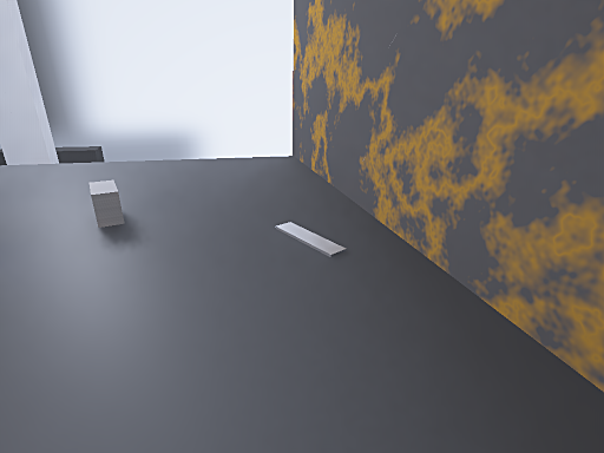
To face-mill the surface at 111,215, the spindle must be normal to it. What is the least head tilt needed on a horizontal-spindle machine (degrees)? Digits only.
0
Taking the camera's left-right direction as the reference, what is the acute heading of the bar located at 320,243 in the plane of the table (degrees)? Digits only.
50
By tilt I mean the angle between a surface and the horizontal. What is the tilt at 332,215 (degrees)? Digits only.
0
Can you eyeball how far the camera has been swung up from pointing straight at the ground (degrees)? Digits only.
68
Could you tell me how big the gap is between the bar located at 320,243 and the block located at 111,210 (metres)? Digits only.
0.19
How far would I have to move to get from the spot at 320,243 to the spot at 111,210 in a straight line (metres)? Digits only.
0.26
